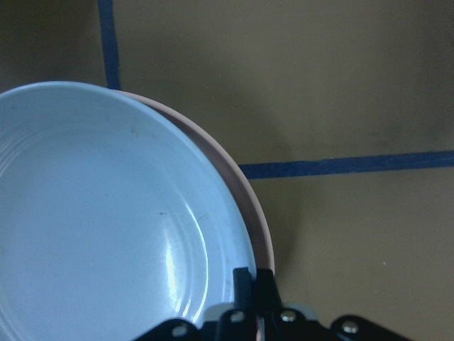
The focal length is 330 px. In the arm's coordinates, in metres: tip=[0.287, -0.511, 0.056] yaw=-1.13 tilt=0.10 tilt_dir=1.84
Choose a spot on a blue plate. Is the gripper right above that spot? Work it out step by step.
Blue plate: pixel (123, 234)
Going straight down, the gripper lands at: (256, 252)
Offset right in the picture ≈ -0.079 m
Offset up in the picture ≈ 0.018 m
Picture right, in the arm's axes = (cos(yaw), sin(yaw)) = (cos(-1.13), sin(-1.13)) = (0.427, -0.904)
Picture up, in the arm's axes = (-sin(yaw), cos(yaw)) = (0.904, 0.427)
Move = offset right · picture right + offset up · picture up = -0.079 · (0.427, -0.904) + 0.018 · (0.904, 0.427) = (-0.017, 0.079) m
New position = tip + move = (0.287, -0.511) + (-0.017, 0.079) = (0.270, -0.432) m
Length of the move = √((-0.017)² + 0.079²) = 0.081 m
Lined up (within 0.02 m)? 0.081 ≥ 0.02, so no
